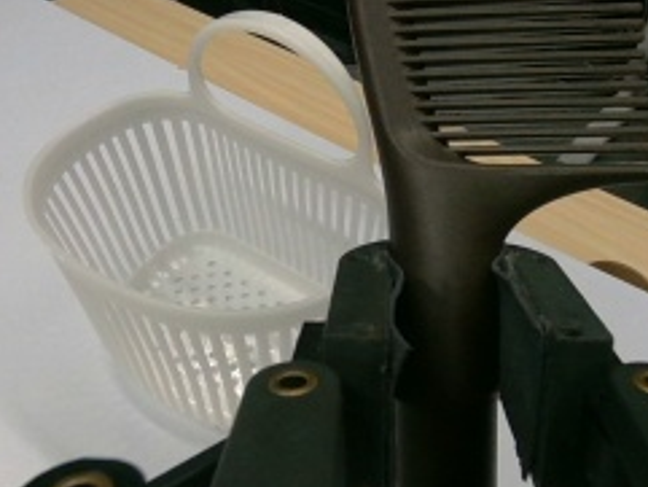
The point at (461,65) is how far from the spatula seen at (498,68)? Tell me briefly.
=> 0.5 centimetres or so.
Along the viewing direction, how far away is the spatula seen at (498,68)? Tell me briefly.
=> 8.2 centimetres from the camera.
what is the distance from camera to the point at (47,82) minus the distance to the point at (520,92)
Tell me briefly.
=> 36.1 centimetres more distance.
Tell me the depth offset from the point at (63,211) to the point at (603,310). Tell me briefly.
=> About 4.7 centimetres further away.
So how far away from us is the basket seen at (189,286) in this picture? Tell me briefly.
=> About 30.4 centimetres.
The point at (461,65) and the point at (326,30): which is further from the camera? Answer in a sentence.
=> It would be the point at (326,30).
